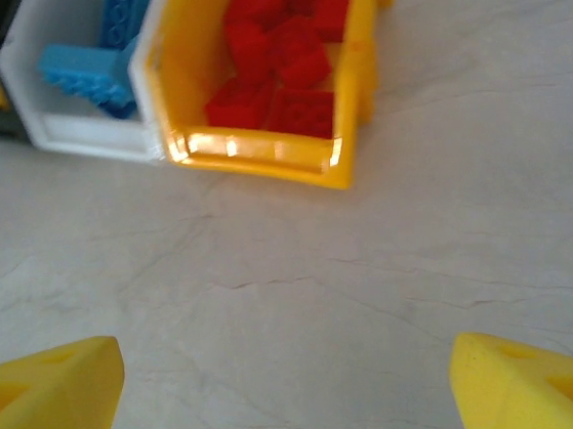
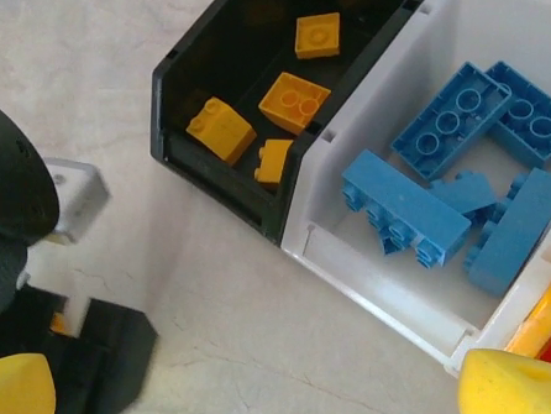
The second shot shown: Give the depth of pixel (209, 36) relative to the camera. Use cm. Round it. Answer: about 31 cm
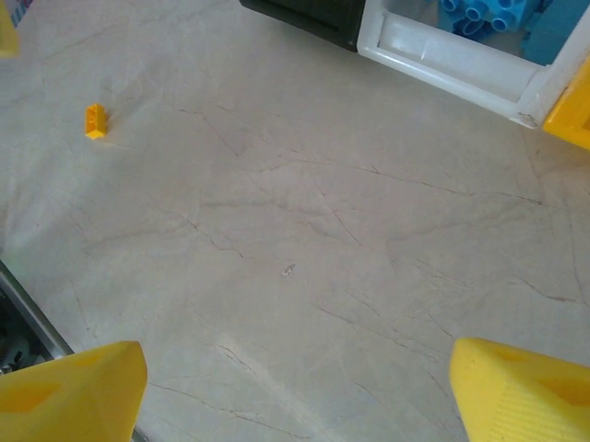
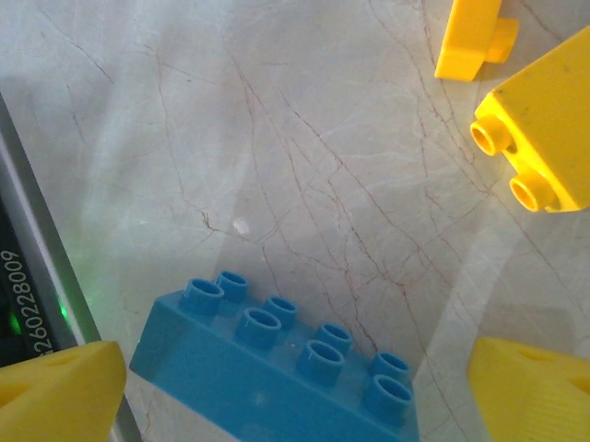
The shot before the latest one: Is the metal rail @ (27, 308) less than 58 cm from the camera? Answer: yep
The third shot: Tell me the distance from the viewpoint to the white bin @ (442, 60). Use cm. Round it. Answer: about 20 cm
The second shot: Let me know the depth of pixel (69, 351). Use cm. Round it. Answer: about 23 cm
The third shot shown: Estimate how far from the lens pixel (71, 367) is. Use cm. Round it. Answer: about 7 cm
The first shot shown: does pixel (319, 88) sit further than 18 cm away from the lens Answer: yep
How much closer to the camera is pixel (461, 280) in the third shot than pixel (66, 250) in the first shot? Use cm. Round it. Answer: 9 cm
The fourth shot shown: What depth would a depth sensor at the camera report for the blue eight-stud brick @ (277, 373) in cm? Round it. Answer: about 8 cm
